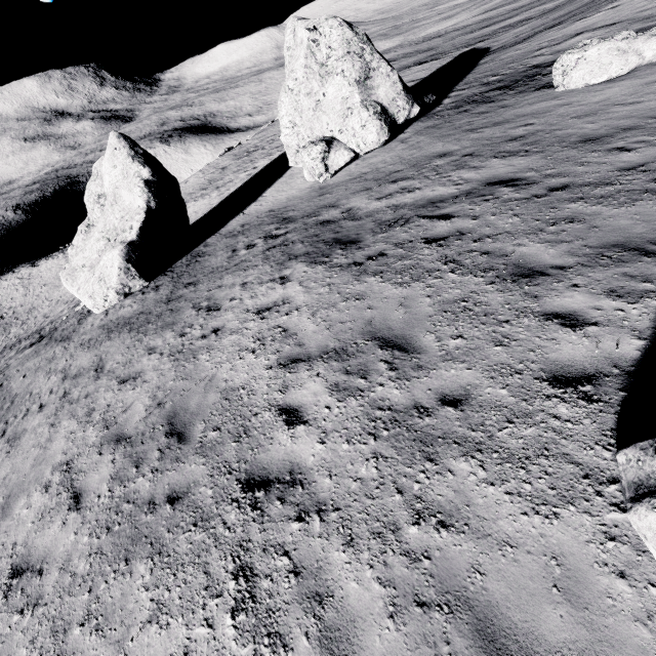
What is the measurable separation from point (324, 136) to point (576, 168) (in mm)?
11315

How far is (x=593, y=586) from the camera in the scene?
2.63 meters

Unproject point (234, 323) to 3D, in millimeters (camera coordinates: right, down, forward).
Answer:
(-2254, -111, 7883)

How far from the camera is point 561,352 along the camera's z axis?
418 centimetres

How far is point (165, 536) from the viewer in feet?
14.2

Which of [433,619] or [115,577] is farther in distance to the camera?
[115,577]

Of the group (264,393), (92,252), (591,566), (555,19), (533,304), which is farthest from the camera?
(555,19)

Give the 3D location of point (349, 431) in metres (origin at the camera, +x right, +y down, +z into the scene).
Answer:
(0.28, 1.37, 4.38)

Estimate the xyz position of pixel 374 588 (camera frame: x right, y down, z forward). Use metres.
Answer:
(0.44, 2.45, 3.08)

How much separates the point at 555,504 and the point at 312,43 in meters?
18.3

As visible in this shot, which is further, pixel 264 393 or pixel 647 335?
pixel 264 393

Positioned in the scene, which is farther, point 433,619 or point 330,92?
point 330,92

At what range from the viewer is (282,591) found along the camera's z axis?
3.33m

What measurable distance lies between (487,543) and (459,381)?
73.3 inches

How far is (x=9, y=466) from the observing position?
7867mm

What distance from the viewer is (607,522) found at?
2.88 meters

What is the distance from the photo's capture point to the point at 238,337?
24.0 feet

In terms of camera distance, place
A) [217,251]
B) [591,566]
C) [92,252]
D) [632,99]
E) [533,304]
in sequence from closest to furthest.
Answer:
[591,566], [533,304], [632,99], [217,251], [92,252]

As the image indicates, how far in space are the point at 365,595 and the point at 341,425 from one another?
183cm

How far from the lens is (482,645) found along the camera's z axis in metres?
2.60

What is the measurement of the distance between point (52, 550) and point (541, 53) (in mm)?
27584

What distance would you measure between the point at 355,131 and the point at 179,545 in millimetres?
16187

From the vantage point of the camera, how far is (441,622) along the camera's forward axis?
2770mm
